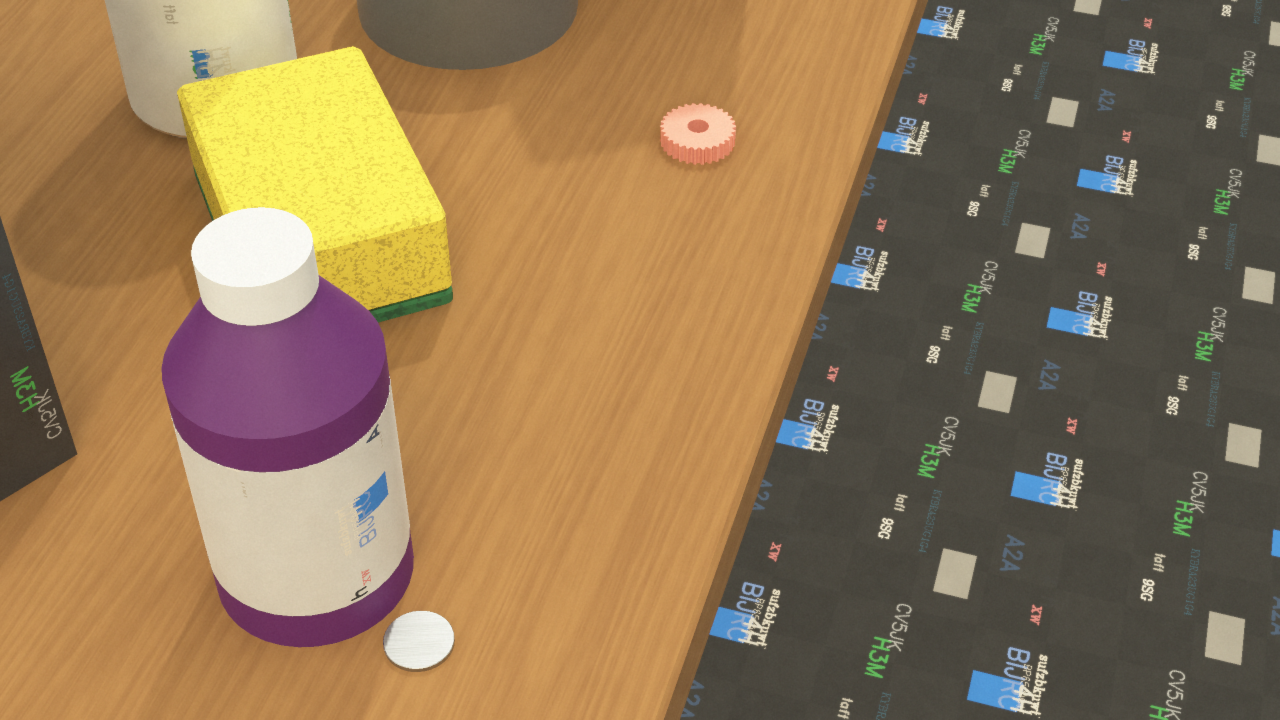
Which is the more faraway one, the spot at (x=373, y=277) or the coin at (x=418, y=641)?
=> The spot at (x=373, y=277).
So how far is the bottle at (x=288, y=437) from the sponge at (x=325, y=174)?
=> 172 millimetres.
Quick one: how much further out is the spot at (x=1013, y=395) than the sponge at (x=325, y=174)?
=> 916 millimetres.
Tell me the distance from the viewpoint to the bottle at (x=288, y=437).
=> 457 millimetres.
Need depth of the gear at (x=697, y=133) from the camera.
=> 678 millimetres.
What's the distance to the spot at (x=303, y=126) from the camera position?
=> 625 millimetres.
